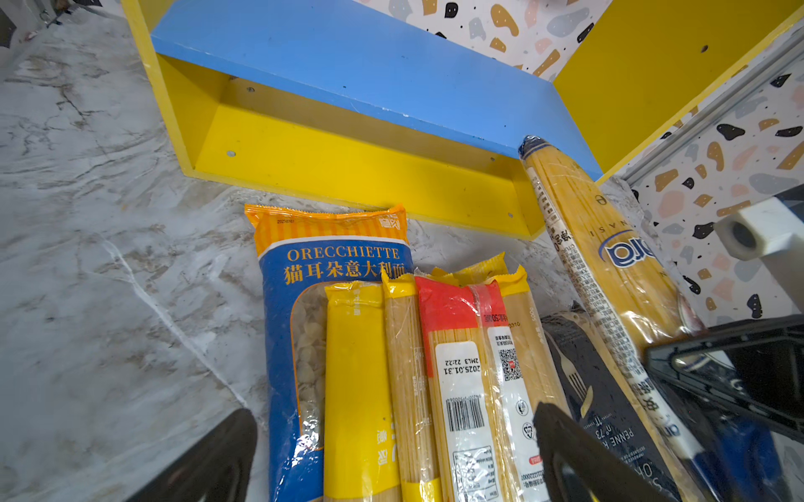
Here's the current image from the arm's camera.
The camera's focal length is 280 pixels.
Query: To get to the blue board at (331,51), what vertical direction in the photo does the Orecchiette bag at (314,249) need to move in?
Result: up
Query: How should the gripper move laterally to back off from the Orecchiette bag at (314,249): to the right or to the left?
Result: right
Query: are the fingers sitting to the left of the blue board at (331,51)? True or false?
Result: false
